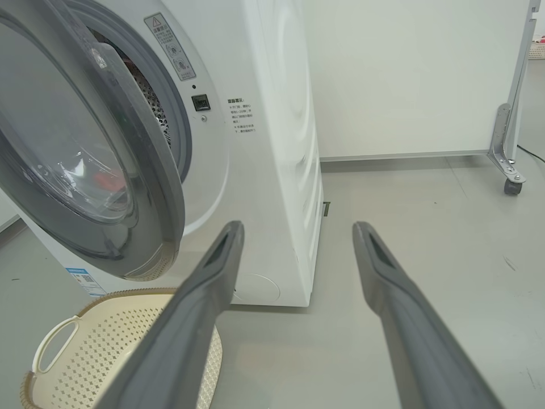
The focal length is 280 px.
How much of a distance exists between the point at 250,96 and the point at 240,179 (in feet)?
0.39

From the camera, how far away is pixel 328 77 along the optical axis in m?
0.89

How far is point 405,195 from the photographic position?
866mm

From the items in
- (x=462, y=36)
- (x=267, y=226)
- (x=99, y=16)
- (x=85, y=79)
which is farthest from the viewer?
(x=462, y=36)

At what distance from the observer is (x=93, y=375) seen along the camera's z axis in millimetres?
512

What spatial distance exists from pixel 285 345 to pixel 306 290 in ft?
0.37

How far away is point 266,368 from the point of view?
1.585 feet

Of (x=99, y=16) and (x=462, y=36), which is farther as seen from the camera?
(x=462, y=36)

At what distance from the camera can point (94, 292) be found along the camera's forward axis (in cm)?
69.5

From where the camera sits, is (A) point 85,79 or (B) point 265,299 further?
(B) point 265,299

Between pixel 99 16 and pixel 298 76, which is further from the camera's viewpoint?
pixel 298 76

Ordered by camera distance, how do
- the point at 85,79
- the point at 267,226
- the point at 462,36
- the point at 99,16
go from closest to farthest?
the point at 85,79 < the point at 99,16 < the point at 267,226 < the point at 462,36

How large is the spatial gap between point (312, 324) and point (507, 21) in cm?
93.0

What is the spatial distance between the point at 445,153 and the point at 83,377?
114.4 centimetres

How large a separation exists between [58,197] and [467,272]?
82.6 cm

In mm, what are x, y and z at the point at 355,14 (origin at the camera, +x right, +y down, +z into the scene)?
(232, -530, 794)

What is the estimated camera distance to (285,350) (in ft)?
1.66

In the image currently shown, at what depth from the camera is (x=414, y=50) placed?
802 mm

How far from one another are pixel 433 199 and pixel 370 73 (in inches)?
16.87

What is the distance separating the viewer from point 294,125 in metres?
0.51

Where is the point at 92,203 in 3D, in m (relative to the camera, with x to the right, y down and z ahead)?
(-0.323, -0.001, 0.513)

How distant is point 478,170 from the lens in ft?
2.92

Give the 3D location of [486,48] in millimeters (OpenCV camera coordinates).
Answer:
(595, -437, 756)
